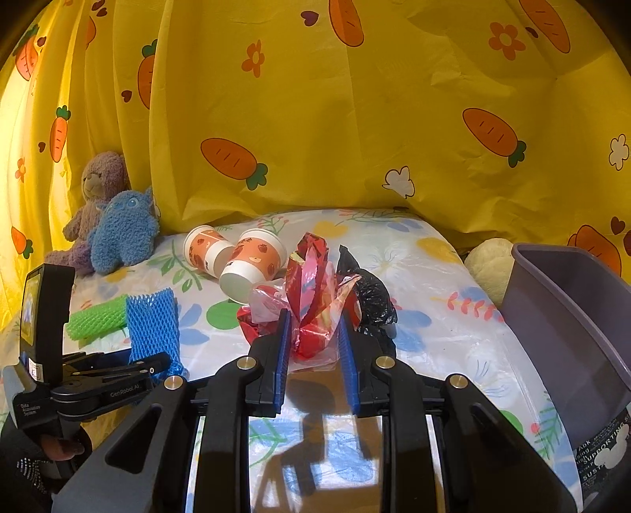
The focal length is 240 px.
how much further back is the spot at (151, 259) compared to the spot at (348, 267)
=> Around 7.6 inches
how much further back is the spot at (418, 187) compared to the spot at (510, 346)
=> Around 8.7 inches
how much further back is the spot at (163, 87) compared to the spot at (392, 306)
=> Around 3.5 inches
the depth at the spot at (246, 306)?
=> Around 6.1 inches
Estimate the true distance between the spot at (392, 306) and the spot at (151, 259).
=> Around 18.3 inches
